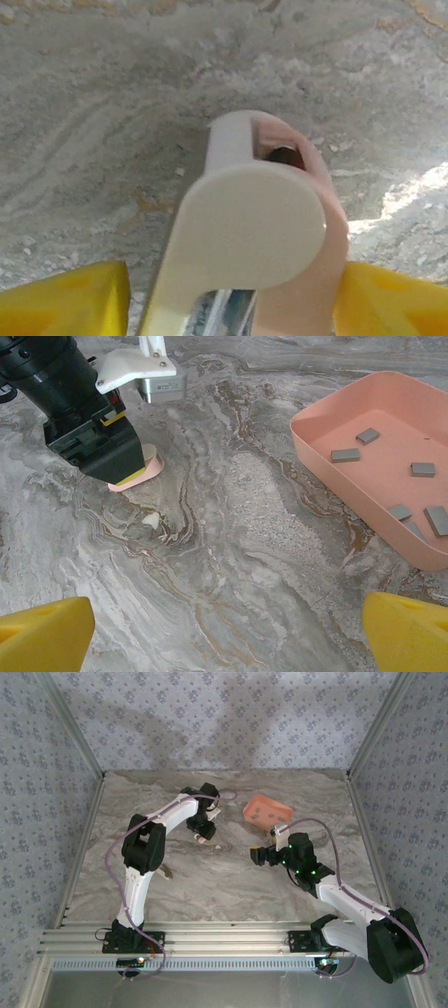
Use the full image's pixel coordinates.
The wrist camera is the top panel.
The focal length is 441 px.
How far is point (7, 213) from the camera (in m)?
0.11
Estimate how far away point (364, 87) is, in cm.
9.3
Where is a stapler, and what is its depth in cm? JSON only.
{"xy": [248, 220], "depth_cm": 7.5}
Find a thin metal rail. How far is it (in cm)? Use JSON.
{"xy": [212, 327], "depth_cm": 9.6}
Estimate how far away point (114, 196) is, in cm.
10.6
